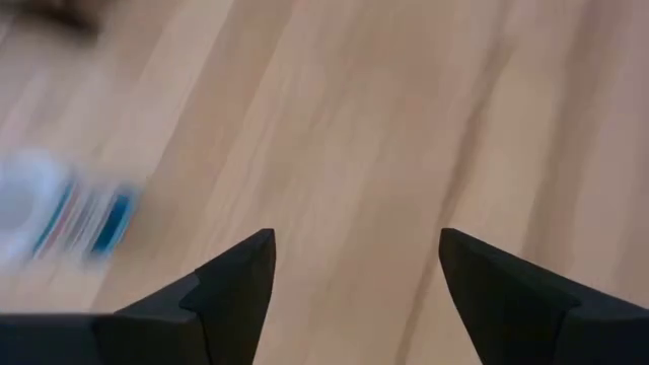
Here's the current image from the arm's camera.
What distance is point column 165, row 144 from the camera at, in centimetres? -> Approx. 22.8cm
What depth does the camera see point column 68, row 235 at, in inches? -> Approx. 7.0in
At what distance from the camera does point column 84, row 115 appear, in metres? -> Approx. 0.243m
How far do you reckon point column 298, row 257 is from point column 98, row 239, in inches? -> Approx. 4.8in
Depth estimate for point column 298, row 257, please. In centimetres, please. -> Approx. 19.7cm
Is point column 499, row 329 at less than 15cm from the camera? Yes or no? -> Yes
